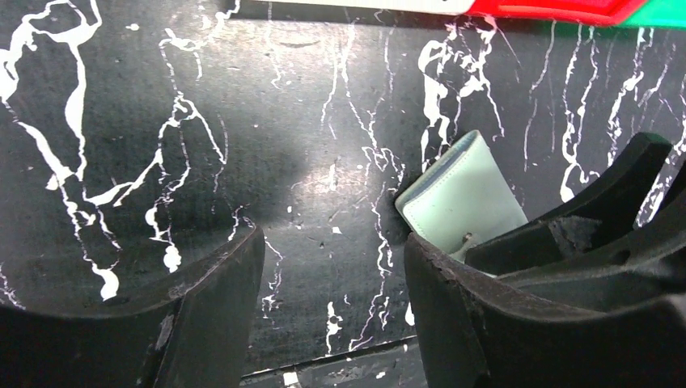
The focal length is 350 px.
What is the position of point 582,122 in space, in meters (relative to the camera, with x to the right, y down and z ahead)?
(0.198, -0.060, 0.278)

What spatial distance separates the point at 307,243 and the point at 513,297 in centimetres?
15.2

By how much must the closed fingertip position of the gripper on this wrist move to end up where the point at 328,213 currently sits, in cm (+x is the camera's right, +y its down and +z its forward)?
(-0.3, -0.7, 7.1)

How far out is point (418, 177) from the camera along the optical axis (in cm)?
23.7

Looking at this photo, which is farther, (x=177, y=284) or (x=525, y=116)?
(x=525, y=116)

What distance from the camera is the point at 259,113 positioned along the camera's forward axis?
190 millimetres

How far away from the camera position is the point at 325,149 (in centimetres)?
20.9

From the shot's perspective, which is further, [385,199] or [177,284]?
[385,199]

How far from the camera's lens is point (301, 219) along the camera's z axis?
215 millimetres

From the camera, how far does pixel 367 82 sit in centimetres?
20.7

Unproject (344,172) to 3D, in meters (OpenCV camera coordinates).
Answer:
(0.005, -0.015, 0.217)

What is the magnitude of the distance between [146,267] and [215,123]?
88 mm

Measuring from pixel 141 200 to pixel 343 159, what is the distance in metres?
0.114

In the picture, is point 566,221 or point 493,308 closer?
point 493,308

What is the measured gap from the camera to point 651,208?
1.133 ft

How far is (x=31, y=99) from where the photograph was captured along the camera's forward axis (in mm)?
154

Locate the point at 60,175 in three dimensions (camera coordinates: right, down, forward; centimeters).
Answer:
(-13.2, -1.1, 16.5)

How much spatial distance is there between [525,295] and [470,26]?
0.642 feet

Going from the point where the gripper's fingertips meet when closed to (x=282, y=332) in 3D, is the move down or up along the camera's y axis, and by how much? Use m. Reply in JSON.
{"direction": "down", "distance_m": 0.072}

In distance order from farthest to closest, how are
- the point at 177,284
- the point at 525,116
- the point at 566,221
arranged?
the point at 525,116
the point at 566,221
the point at 177,284

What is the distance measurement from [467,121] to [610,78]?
14.2cm

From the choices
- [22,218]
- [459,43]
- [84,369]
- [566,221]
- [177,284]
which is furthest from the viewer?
[459,43]

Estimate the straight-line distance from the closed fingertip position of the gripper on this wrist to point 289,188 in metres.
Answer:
0.067

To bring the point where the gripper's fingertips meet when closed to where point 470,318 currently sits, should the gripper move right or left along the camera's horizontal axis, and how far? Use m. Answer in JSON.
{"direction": "right", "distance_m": 0.032}

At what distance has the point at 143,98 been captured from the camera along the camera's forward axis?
0.169 m

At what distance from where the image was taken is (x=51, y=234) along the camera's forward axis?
170 millimetres

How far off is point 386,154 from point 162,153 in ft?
0.425
